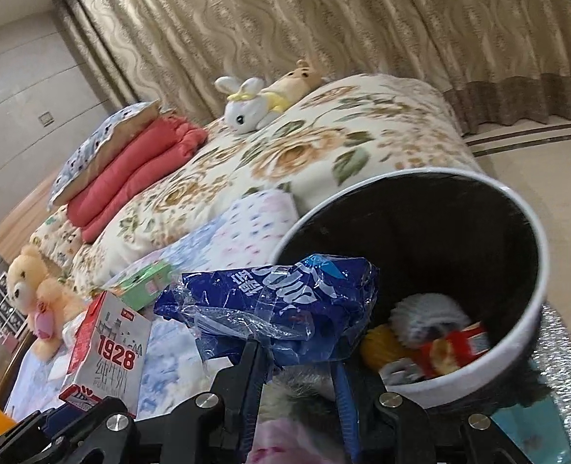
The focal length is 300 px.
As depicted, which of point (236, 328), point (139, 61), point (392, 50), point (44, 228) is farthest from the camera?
point (139, 61)

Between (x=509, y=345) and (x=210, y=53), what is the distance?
5.702 ft

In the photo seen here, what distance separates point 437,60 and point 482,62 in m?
0.24

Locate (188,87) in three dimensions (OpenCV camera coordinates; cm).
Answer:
(-55.9, -84.9, 153.9)

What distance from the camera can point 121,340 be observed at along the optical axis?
0.595 feet

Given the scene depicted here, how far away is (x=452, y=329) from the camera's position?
0.780ft

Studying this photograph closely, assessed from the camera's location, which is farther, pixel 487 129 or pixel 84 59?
pixel 84 59

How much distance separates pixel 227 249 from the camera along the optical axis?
0.39m

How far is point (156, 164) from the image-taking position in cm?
94.7

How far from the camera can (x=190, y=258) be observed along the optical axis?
17.12 inches

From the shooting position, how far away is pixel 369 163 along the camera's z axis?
41.5 centimetres

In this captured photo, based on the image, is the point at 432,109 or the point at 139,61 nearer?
the point at 432,109

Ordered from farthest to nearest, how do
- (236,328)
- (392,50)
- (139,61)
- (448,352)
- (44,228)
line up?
1. (139,61)
2. (392,50)
3. (44,228)
4. (448,352)
5. (236,328)

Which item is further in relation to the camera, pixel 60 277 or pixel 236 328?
pixel 60 277

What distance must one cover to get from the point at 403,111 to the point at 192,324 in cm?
58.1

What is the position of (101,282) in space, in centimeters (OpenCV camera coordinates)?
(-59.9, 14.9, 83.7)

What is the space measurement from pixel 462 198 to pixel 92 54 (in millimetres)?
2278

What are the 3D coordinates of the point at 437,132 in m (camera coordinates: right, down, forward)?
(0.273, -0.190, 0.480)

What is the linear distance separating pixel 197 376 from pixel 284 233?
20.3cm

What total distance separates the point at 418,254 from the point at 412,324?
69mm

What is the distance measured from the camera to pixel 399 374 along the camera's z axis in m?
0.23

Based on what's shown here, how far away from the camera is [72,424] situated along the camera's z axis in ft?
0.35

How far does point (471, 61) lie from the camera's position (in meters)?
1.08
